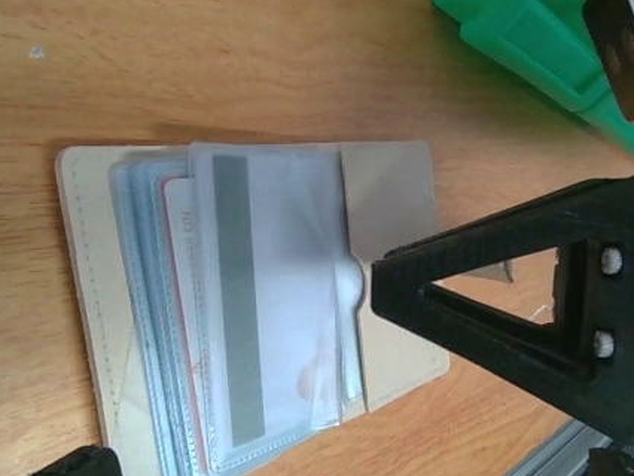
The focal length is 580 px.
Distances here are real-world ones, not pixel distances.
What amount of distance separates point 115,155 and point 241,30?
64 millimetres

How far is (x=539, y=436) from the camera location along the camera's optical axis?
0.353 meters

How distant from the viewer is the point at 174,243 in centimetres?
15.9

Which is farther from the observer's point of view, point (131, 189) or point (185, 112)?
point (185, 112)

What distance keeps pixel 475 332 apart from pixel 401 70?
13.7 centimetres

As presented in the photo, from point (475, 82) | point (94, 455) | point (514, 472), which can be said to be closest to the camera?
point (94, 455)

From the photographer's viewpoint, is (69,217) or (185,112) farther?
(185,112)

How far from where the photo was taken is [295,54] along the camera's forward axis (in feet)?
0.682

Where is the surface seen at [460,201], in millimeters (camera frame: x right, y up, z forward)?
(71, 18, 285)

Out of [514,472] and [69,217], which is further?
[514,472]

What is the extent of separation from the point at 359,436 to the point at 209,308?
10.0 centimetres

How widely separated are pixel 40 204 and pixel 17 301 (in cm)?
2.4

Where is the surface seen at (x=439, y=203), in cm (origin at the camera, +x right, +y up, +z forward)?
(5.8, 1.6, 27.2)

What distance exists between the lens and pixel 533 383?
0.147m

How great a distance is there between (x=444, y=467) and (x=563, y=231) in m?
0.175

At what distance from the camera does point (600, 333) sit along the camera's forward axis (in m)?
0.140

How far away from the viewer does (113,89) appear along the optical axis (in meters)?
0.160

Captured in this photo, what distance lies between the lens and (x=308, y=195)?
0.642 ft

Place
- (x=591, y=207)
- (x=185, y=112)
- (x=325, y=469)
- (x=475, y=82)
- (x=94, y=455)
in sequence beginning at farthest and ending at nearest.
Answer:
(x=475, y=82) → (x=325, y=469) → (x=185, y=112) → (x=591, y=207) → (x=94, y=455)

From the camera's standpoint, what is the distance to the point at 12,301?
0.140 m

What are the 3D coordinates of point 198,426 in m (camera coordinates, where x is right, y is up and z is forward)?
(-0.033, -0.053, 0.162)

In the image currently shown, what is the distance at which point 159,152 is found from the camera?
0.162m

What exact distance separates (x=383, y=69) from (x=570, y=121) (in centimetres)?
20.3
